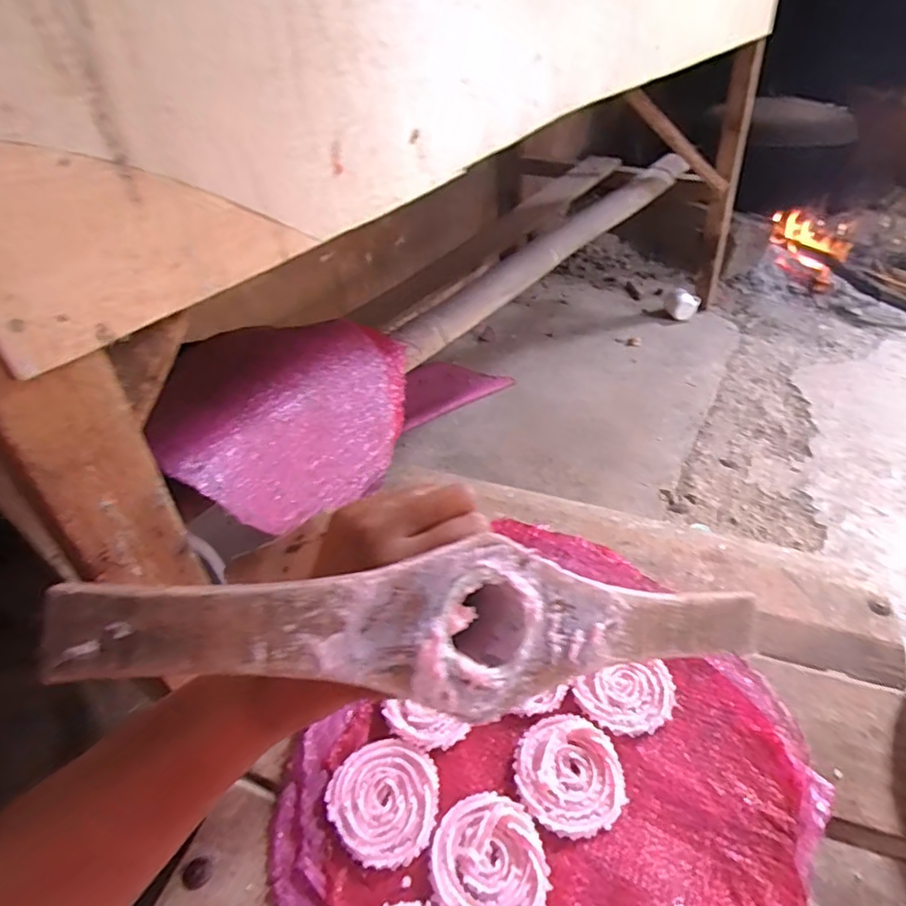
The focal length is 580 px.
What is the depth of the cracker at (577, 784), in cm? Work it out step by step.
Edge pixels: (571, 714), (572, 840)
True size ≈ 9.2 cm
Apparent size = sqrt((572 - 571)^2 + (840 - 714)^2) = 126 px
Distance from the camera = focal length * true size / apparent size = 580 * 9.2 / 126 = 42.3 cm
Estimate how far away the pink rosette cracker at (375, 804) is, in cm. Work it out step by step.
Edge pixels: (383, 739), (383, 869)
True size ≈ 9.2 cm
Apparent size = 869 - 739 = 130 px
Distance from the camera = focal length * true size / apparent size = 580 * 9.2 / 130 = 41.0 cm
